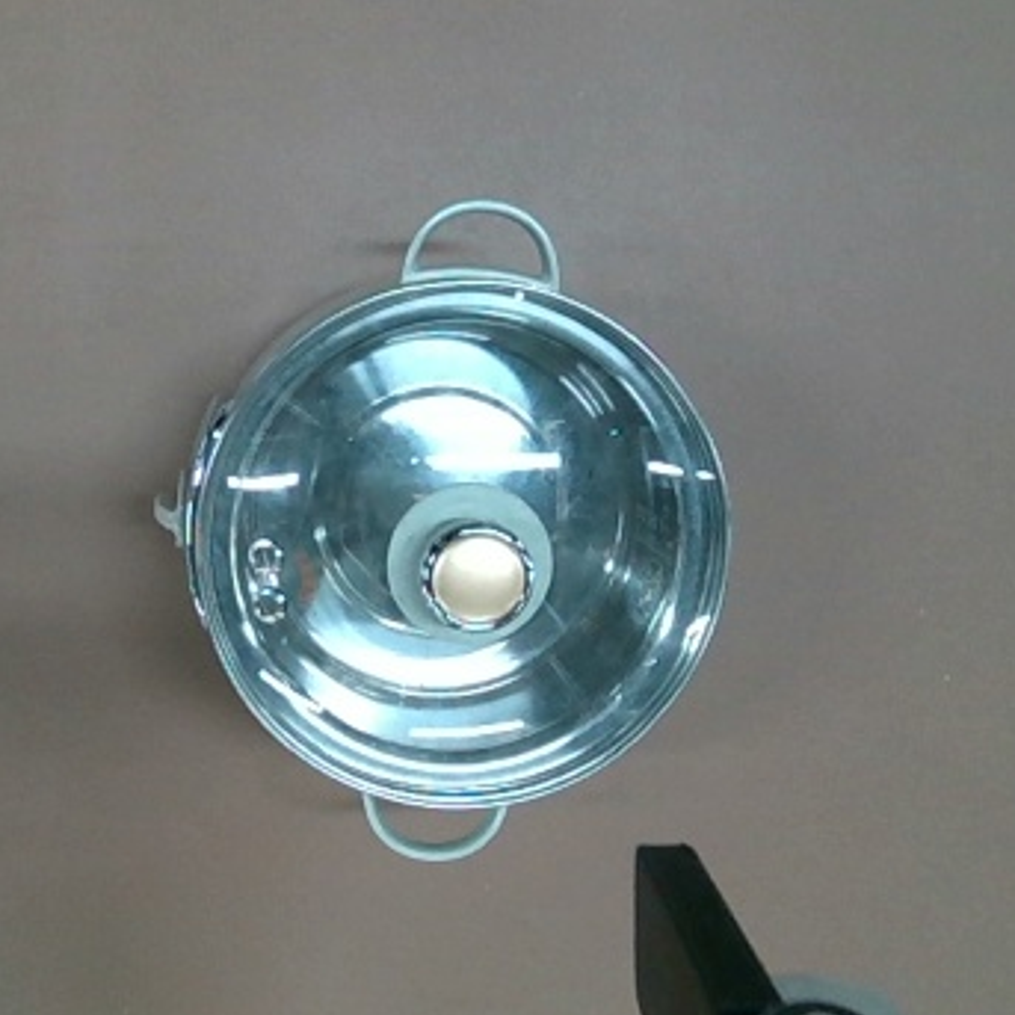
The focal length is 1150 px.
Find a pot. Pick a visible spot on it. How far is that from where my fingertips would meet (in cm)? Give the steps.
Where the fingertips would meet: pixel (298, 868), depth ≈ 16.4 cm
Pot: pixel (448, 519), depth ≈ 48.1 cm
Ahead = object depth − fingertip depth = 48.1 − 16.4 = 31.7 cm
Right of the fingertips ≈ 4.2 cm
Down from the fingertips ≈ -3.1 cm
Total distance = √(ahead² + right² + down²) = √(31.7² + 4.2² + (-3.1)²) = 32.1 cm
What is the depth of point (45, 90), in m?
0.612
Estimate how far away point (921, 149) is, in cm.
63.7
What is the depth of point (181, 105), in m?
0.616
